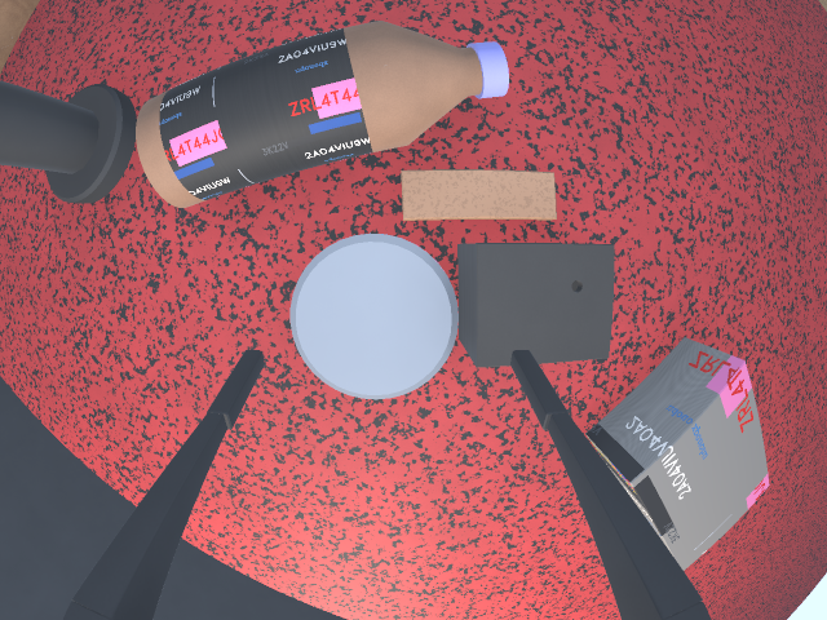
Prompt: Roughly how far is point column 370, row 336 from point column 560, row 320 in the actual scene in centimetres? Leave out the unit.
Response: 9

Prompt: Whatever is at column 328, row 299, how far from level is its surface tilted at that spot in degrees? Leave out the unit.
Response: 0

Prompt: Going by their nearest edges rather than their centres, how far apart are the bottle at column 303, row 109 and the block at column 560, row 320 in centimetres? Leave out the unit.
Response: 6

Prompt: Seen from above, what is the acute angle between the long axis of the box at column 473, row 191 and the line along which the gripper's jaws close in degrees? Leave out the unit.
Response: 2

